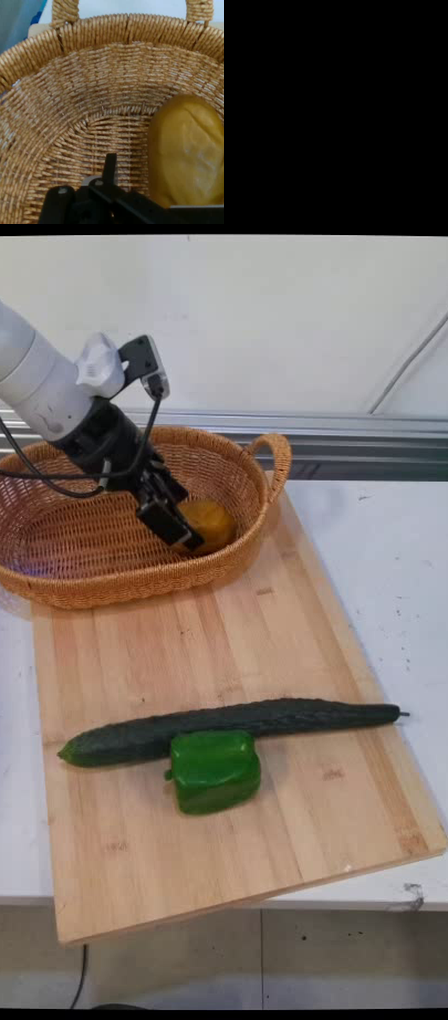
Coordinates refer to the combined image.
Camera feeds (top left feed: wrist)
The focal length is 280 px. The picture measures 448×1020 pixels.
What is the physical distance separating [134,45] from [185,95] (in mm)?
54

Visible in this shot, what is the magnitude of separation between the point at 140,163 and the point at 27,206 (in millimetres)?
93

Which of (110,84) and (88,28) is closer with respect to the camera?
(88,28)

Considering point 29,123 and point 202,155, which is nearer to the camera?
point 202,155

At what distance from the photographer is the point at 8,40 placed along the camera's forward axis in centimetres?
63.0

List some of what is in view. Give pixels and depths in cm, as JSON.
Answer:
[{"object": "yellow potato", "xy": [189, 147], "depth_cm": 17.4}, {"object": "basket", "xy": [131, 33], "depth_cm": 20.2}]

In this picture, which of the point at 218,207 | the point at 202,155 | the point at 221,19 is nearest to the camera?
the point at 218,207

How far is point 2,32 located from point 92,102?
17.51 inches

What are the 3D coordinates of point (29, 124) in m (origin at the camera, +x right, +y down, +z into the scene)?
(-0.065, 0.009, 0.227)

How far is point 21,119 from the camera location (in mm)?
222

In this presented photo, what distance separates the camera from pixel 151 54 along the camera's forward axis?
0.22 metres

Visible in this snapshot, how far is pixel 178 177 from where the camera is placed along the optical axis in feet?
0.56

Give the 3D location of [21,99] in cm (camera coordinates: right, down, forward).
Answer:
(-6.6, -1.0, 21.3)

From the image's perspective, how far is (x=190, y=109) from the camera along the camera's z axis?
0.18 meters

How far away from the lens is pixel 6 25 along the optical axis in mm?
609

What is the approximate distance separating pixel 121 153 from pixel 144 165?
21mm

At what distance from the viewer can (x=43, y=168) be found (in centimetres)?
23.2

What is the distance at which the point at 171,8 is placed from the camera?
0.31m
